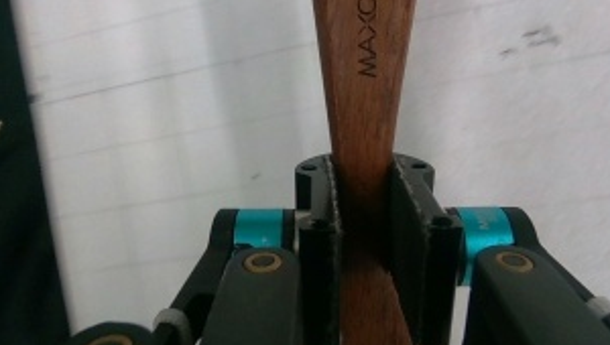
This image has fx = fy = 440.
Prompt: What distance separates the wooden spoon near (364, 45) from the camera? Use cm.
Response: 7.5 cm

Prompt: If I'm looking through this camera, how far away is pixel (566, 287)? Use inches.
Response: 2.4 in

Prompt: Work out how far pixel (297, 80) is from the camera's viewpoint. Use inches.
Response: 5.3 in

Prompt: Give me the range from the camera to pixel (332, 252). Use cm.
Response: 6.7 cm

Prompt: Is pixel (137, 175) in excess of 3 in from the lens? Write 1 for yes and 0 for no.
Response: 1

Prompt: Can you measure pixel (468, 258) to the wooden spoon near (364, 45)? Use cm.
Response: 4.0 cm

